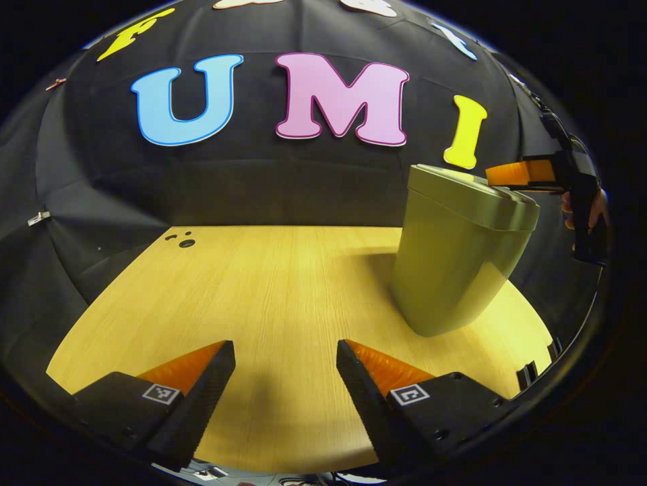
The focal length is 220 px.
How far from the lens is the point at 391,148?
539mm

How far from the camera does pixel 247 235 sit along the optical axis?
24.49 inches

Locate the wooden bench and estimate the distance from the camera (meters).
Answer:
(269, 290), 0.425 meters

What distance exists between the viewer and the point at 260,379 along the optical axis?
0.238 metres

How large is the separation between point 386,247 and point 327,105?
1.553 ft

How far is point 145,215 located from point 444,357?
0.921 meters

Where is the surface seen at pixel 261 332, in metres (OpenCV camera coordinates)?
(-0.099, 0.171, 0.322)

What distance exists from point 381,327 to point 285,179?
1.563ft

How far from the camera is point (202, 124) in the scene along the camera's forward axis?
0.415 m

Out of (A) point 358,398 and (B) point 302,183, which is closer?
(A) point 358,398

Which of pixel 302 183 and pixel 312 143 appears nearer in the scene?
pixel 312 143

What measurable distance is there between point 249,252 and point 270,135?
0.357 metres

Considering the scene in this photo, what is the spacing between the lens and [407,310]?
0.372 metres

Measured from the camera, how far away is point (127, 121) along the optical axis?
0.328 m

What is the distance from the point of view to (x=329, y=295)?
1.402 ft

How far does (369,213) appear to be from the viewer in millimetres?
675

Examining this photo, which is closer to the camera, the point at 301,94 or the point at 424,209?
the point at 424,209

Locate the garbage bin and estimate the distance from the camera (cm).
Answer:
(451, 270), 25.9 cm

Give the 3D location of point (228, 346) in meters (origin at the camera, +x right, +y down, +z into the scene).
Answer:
(-0.067, 0.088, 0.132)
